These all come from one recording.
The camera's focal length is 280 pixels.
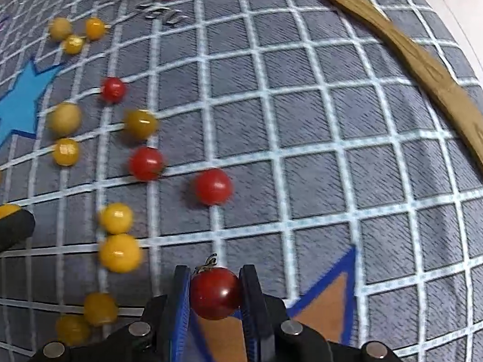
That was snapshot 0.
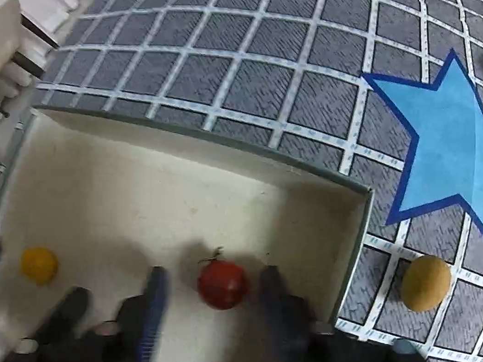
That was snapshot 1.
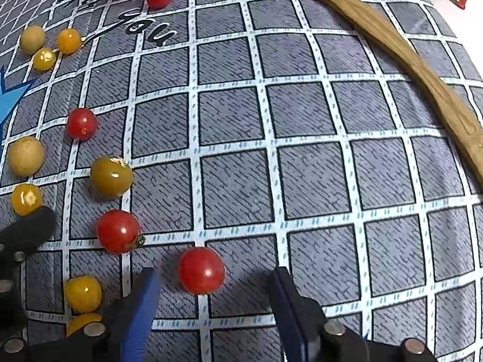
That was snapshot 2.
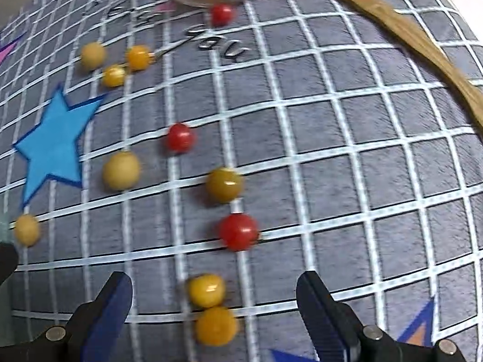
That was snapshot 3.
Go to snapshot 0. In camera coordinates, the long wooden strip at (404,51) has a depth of 149 mm.
